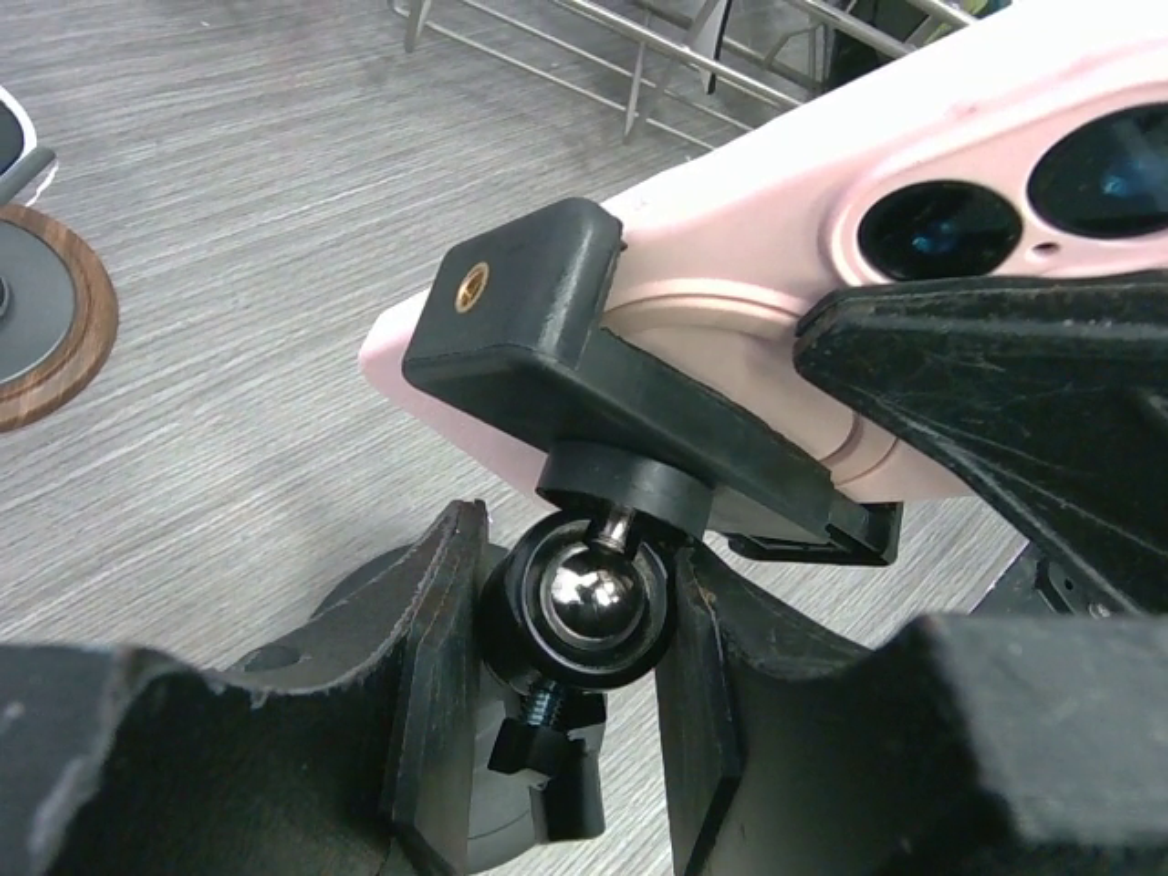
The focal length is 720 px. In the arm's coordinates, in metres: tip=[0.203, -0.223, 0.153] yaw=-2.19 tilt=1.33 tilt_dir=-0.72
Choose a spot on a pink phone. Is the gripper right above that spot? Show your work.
Pink phone: pixel (730, 292)
Where the gripper would land: (569, 529)
Offset right in the image ≈ -0.004 m
Offset up in the image ≈ 0.011 m
Image right, in the arm's axes = (cos(yaw), sin(yaw)) = (cos(-2.19), sin(-2.19)) = (-0.580, -0.814)
Image up, in the arm's axes = (-sin(yaw), cos(yaw)) = (0.814, -0.580)
Move = offset right × image right + offset up × image up = -0.004 × (-0.580, -0.814) + 0.011 × (0.814, -0.580) = (0.011, -0.003) m
Target = tip + move = (0.203, -0.223) + (0.011, -0.003) = (0.214, -0.226) m
Distance to move = √(0.011² + (-0.003)²) = 0.011 m
Lined up (within 0.02 m)? 0.011 < 0.02, so yes
